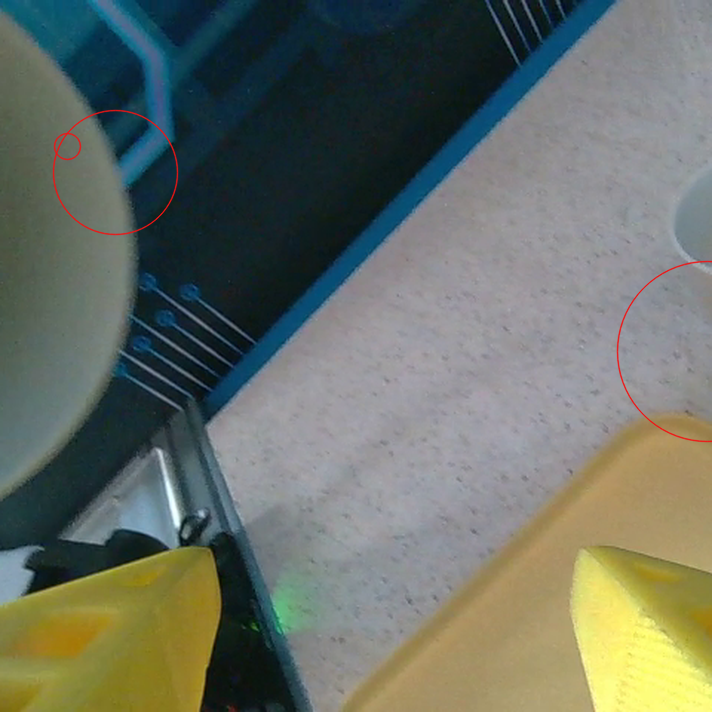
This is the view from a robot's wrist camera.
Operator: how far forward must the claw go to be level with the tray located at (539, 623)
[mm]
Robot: 136 mm
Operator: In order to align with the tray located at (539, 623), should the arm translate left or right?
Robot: Right
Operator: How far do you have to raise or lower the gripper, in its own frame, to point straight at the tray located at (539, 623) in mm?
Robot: 176 mm down
